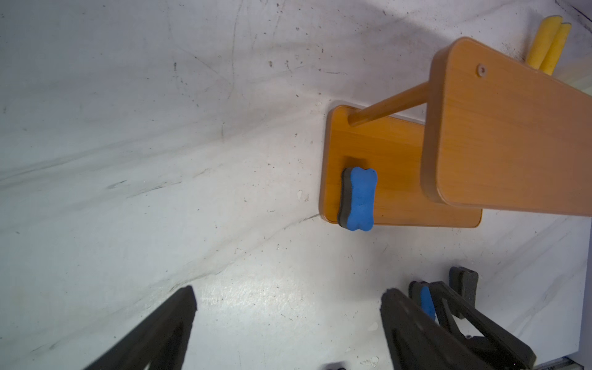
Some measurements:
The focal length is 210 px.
(1) What's the range from the camera to the surface at (175, 222) in meters?
Solution: 0.208 metres
(2) Measure the straight-line distance from the surface at (175, 222) to the surface at (60, 235). Answer in meters.
Solution: 0.090 metres
(3) I need to know if the surface at (192, 349) is closer than 0.4 metres to the camera. Write 1 for yes and 0 for no.
Solution: 1
(4) Guess how far the surface at (535, 96) is from the lens. Answer in meters.
Solution: 0.148 metres
(5) Looking at this photo, what's the depth of the surface at (92, 310) in meters?
Solution: 0.189 metres
(6) distance camera the surface at (60, 235)
Answer in meters.
Solution: 0.180 metres
